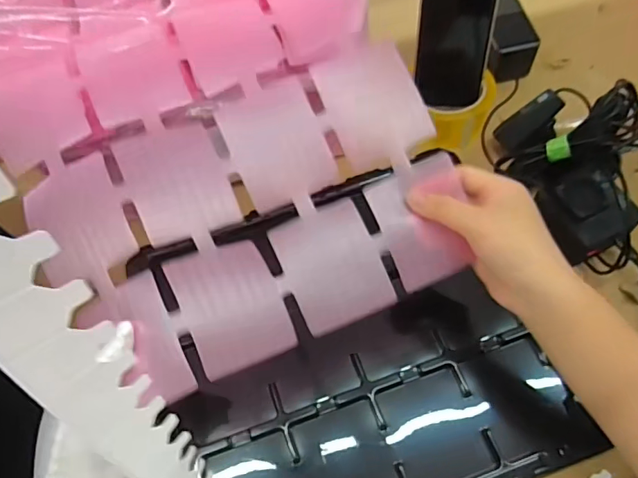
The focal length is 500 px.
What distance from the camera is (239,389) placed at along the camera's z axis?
0.574 m

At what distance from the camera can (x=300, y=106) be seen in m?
0.408

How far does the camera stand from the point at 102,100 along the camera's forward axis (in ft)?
1.328

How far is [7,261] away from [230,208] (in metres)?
0.271

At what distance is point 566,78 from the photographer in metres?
0.660

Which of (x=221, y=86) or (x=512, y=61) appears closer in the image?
(x=221, y=86)

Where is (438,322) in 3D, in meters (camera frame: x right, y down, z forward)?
(0.137, 0.098, 0.564)

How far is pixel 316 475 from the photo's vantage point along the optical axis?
0.408 m

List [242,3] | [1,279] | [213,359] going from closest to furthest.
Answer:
[1,279] < [213,359] < [242,3]

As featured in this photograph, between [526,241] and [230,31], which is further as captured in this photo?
[230,31]

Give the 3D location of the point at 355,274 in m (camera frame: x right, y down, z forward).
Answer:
(0.027, 0.029, 0.381)

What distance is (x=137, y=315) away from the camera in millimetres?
341

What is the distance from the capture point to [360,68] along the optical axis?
40.6cm

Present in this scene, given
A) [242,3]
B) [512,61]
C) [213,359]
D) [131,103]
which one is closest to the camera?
[213,359]

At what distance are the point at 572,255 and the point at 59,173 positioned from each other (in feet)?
1.502

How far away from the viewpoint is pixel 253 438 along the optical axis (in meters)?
0.426

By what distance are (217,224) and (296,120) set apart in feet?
0.345

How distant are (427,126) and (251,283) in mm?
184

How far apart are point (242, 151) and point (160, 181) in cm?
6.8

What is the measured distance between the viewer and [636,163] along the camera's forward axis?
582 millimetres

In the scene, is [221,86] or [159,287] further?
[221,86]

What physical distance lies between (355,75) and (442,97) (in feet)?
0.723

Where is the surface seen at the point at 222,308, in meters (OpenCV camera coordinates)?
(-0.069, 0.051, 0.348)
